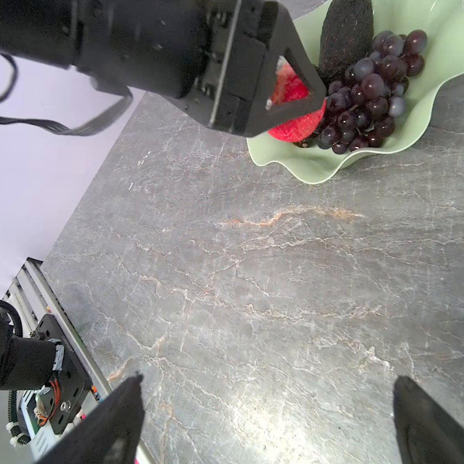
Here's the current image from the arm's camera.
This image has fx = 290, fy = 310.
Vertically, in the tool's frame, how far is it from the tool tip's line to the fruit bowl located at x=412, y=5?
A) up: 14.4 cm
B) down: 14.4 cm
A
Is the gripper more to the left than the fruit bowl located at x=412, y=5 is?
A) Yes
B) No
A
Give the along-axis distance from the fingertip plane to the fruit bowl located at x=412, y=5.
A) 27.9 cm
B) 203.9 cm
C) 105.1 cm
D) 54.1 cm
A
